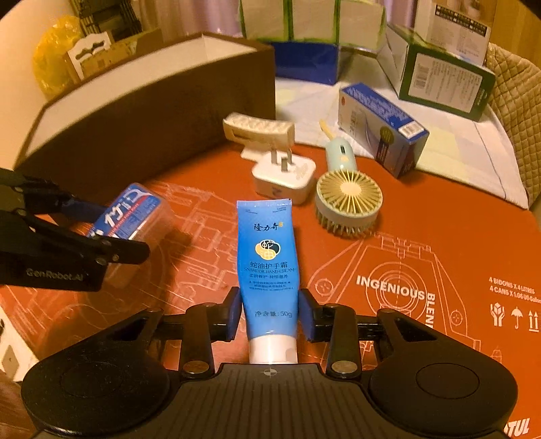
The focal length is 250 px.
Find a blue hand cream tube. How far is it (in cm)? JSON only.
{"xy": [267, 264], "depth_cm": 15.1}
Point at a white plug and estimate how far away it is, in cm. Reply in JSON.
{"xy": [282, 174], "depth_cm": 24.3}
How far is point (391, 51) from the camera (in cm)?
39.6
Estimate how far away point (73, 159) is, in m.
0.20
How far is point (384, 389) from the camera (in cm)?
4.7
